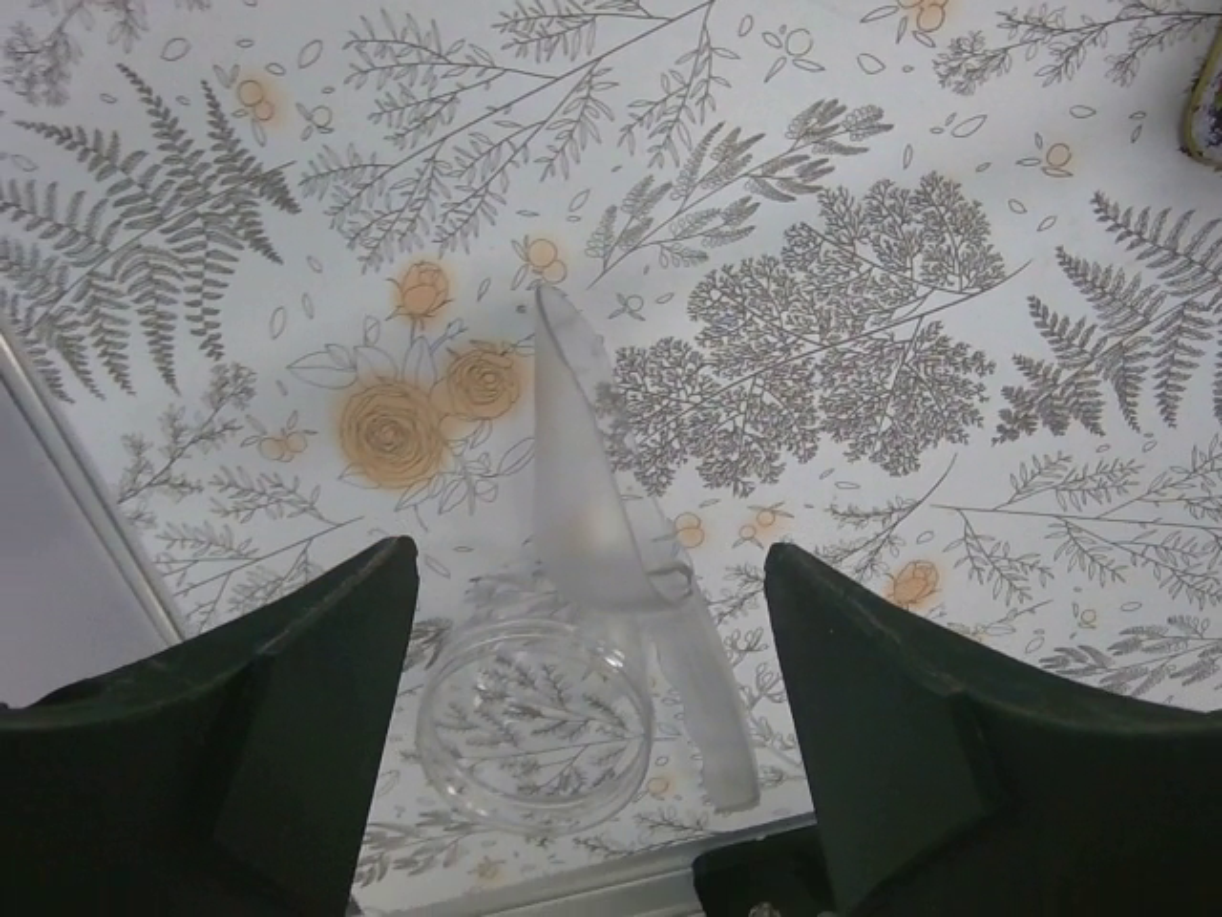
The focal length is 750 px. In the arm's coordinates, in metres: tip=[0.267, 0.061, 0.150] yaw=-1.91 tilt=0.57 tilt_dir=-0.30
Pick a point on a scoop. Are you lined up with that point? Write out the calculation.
Scoop: at (613, 558)
Going straight down, the gripper lands at: (602, 403)
Error right in the image ≈ 0.006 m
Error up in the image ≈ -0.058 m
Image right, in the arm's axes = (cos(yaw), sin(yaw)) = (cos(-1.91), sin(-1.91)) = (-0.333, -0.943)
Image up, in the arm's axes = (-sin(yaw), cos(yaw)) = (0.943, -0.333)
Move = error right × image right + error up × image up = 0.006 × (-0.333, -0.943) + (-0.058) × (0.943, -0.333) = (-0.057, 0.014) m
Target = tip + move = (0.267, 0.061) + (-0.057, 0.014) = (0.210, 0.075) m
Distance to move = √((-0.057)² + 0.014²) = 0.059 m
Lined up (within 0.02 m)? 0.059 ≥ 0.02, so no
